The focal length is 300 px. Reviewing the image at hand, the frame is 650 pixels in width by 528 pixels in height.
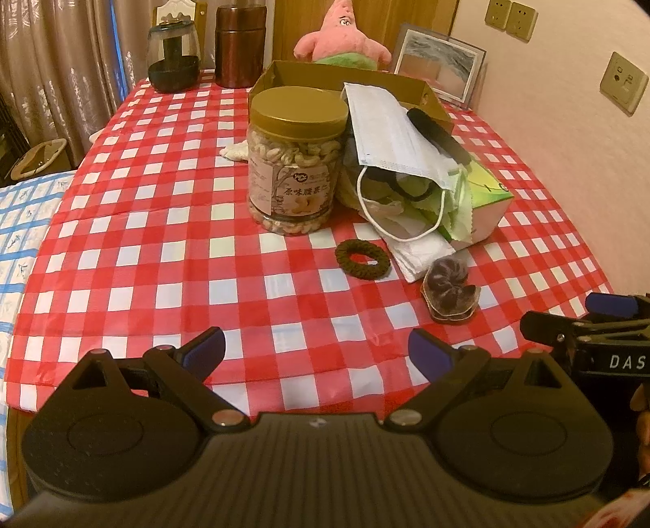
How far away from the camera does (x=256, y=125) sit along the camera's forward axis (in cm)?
25.0

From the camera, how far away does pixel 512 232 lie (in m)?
0.370

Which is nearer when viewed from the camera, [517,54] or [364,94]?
[364,94]

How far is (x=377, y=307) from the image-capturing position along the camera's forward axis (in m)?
0.282

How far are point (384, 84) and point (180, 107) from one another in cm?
42.7

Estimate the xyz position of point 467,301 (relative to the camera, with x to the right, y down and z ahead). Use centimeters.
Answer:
(14.0, 4.1, 25.4)

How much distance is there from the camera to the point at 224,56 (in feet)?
1.706

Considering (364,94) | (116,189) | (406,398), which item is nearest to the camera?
(406,398)

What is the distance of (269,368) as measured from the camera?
235mm

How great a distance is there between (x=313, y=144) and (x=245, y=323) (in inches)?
6.64

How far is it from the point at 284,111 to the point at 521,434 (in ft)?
0.882

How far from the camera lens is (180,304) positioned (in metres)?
0.262

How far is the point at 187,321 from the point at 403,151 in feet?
0.802

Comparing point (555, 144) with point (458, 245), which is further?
point (555, 144)

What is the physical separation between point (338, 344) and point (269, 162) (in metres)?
0.175

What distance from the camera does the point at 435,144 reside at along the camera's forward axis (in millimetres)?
278

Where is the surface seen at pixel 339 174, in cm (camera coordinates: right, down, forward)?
(2.4, -9.0, 31.7)

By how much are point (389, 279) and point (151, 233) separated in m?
0.267

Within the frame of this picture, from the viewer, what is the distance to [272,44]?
0.636 metres

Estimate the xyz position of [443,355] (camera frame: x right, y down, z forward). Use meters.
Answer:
(0.047, 0.037, 0.102)

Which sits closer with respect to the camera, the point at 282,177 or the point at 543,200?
the point at 282,177

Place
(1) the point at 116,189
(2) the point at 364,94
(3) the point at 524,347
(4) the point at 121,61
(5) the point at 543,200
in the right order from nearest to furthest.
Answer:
(3) the point at 524,347 → (2) the point at 364,94 → (1) the point at 116,189 → (5) the point at 543,200 → (4) the point at 121,61

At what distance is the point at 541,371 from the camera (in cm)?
7.1
